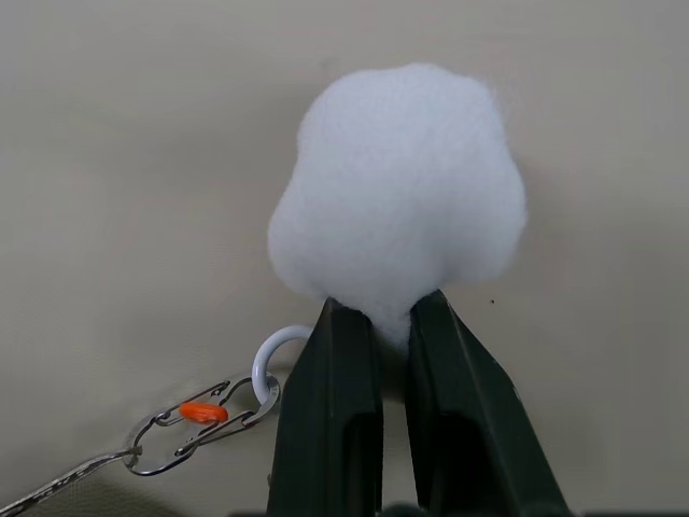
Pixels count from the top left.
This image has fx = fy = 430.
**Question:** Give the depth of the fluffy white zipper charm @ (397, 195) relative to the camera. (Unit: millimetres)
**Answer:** Approximately 68 mm.

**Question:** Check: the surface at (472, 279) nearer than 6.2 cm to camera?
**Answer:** no

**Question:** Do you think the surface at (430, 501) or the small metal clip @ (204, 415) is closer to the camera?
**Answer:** The closer one is the surface at (430, 501).

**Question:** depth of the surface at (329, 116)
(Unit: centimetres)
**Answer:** 7.5 cm.

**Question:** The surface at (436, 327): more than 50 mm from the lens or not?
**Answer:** yes

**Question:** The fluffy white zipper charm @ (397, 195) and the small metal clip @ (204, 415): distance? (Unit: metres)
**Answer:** 0.066 m

